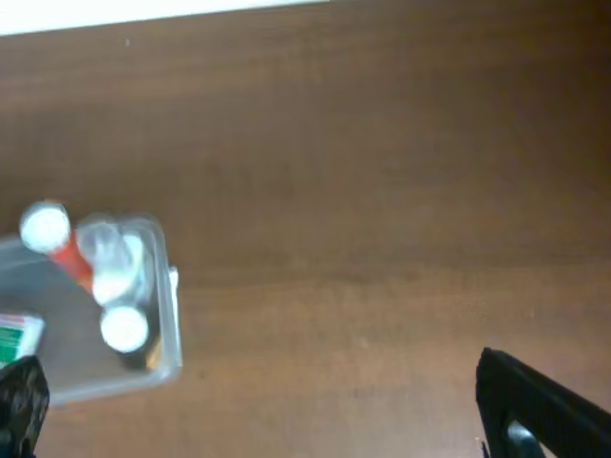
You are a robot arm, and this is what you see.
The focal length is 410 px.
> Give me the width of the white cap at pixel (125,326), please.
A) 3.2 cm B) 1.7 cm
A) 3.2 cm
